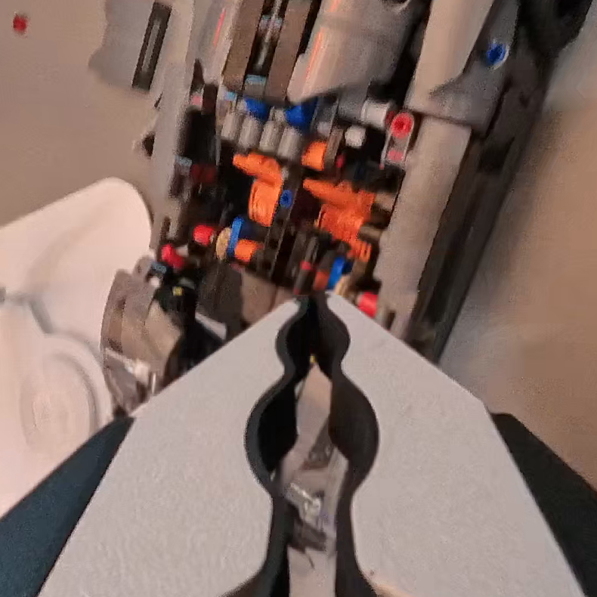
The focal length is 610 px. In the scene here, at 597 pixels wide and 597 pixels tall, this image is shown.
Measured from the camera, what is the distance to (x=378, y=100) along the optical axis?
184mm

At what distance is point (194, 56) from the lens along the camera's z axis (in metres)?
0.22

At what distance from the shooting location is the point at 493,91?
176mm

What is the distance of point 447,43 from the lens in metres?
0.17

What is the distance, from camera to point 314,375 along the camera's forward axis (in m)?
0.19

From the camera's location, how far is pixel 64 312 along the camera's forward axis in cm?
33.9

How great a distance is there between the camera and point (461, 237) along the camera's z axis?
0.20m
